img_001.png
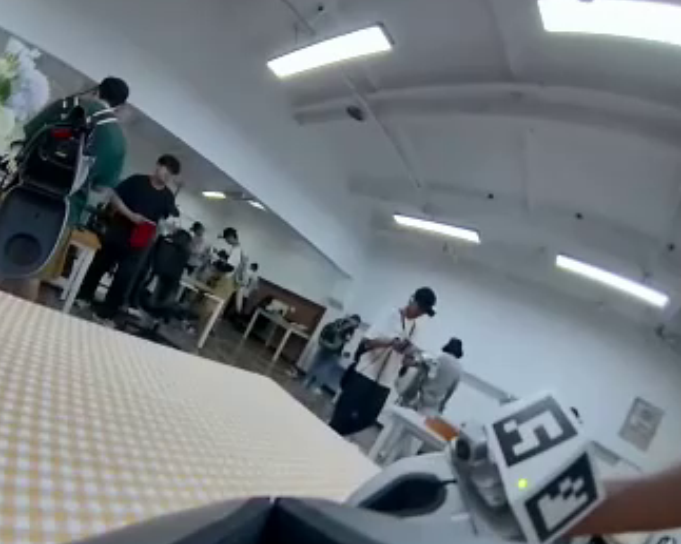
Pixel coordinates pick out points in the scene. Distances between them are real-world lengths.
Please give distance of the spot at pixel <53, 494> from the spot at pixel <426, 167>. Around 4.55 m.
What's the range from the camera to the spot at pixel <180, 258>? Around 2.55 m.
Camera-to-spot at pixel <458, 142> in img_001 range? Around 3.55 m.
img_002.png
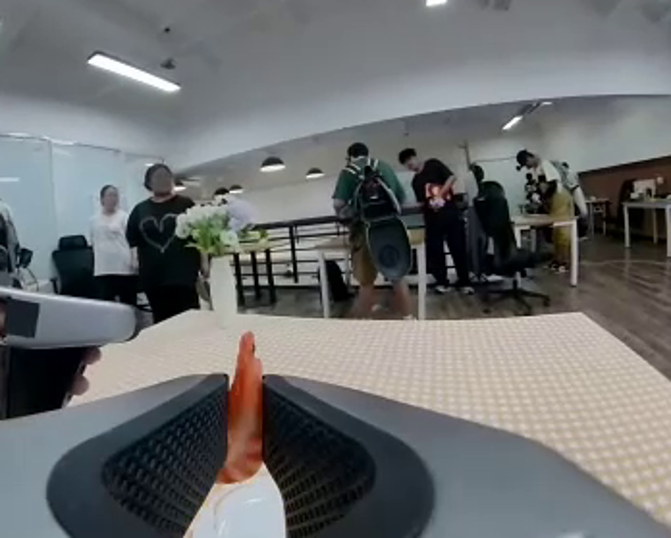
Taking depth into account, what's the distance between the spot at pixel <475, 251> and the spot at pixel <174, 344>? Around 3.14 m.
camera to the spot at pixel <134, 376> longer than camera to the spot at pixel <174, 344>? No.
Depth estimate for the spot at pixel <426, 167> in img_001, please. Around 4.22 m.
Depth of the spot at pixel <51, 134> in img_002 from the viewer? Around 2.13 m.
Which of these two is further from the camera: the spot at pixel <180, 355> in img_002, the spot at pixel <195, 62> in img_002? The spot at pixel <195, 62> in img_002.
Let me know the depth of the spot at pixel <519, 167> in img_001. Around 3.37 m.
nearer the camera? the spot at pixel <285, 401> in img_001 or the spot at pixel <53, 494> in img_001 The spot at pixel <53, 494> in img_001.
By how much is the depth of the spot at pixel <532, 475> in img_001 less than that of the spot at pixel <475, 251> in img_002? 2.99 m.
